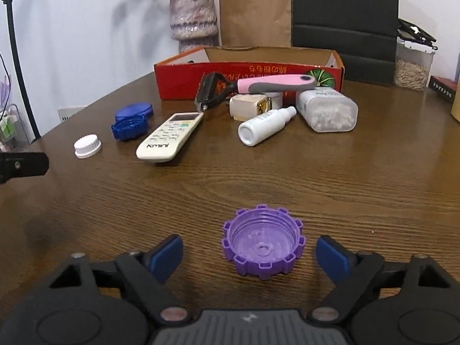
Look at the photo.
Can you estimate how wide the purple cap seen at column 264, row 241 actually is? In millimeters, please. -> 51 millimeters, roughly.
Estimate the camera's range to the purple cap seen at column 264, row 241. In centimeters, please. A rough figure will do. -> It's roughly 17 centimeters from the lens.
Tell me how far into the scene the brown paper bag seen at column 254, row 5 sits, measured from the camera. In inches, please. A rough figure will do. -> The camera is 22 inches from the brown paper bag seen at column 254, row 5.
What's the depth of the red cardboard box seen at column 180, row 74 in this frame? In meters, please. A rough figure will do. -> Roughly 0.41 meters from the viewpoint.
